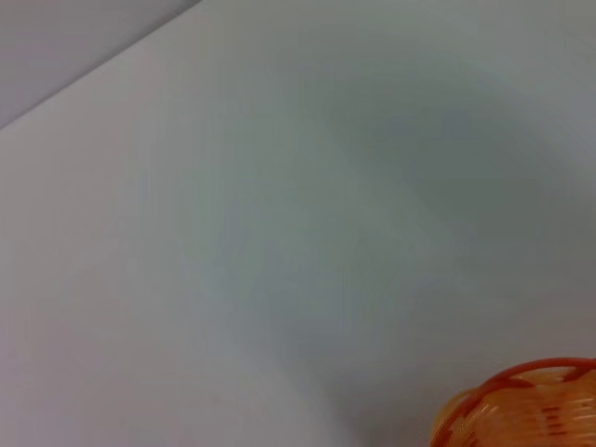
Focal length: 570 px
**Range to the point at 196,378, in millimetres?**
258 millimeters.

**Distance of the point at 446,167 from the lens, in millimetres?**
283 millimeters.

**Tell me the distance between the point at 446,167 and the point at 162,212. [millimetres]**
144 millimeters.

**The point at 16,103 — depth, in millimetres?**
307 millimeters.

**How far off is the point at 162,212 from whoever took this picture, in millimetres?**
288 millimeters.

